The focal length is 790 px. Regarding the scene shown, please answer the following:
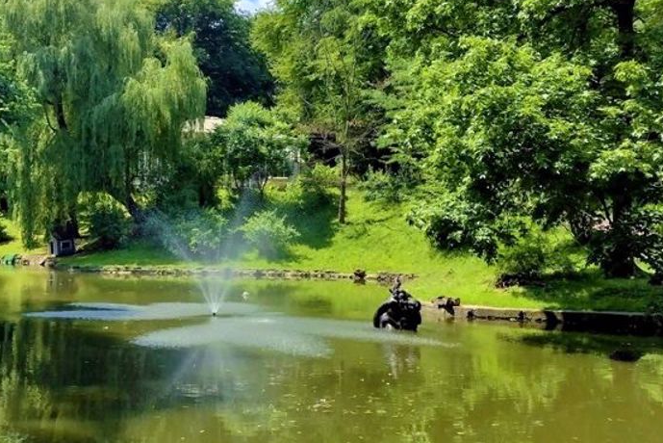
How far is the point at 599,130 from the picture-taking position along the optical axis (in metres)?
17.3

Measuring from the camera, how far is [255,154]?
130 ft

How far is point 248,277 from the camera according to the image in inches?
1334

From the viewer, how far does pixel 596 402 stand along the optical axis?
42.4 ft

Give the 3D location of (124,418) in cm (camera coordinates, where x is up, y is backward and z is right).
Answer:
(-276, -1099, -291)

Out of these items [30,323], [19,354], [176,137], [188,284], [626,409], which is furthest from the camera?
[176,137]

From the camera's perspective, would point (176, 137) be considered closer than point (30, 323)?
No

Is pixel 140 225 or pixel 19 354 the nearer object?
pixel 19 354

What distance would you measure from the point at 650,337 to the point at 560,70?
22.6ft

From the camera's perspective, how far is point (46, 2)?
3393 cm

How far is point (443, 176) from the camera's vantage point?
2118 centimetres

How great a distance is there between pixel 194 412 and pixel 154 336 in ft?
22.3

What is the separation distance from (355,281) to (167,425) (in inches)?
865

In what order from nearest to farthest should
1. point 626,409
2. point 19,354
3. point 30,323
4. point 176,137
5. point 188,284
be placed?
point 626,409
point 19,354
point 30,323
point 188,284
point 176,137

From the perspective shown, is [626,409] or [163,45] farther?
[163,45]

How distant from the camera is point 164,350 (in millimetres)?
16280

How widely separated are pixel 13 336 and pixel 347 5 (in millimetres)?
26530

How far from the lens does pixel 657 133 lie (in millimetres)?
17177

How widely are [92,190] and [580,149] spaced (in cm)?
2468

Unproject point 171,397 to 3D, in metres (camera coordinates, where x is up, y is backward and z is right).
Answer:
(-2.73, -12.25, -2.50)

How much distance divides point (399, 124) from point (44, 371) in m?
19.8

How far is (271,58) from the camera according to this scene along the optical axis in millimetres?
46303

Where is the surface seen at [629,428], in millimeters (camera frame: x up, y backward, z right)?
(-2819, -11433, 4060)
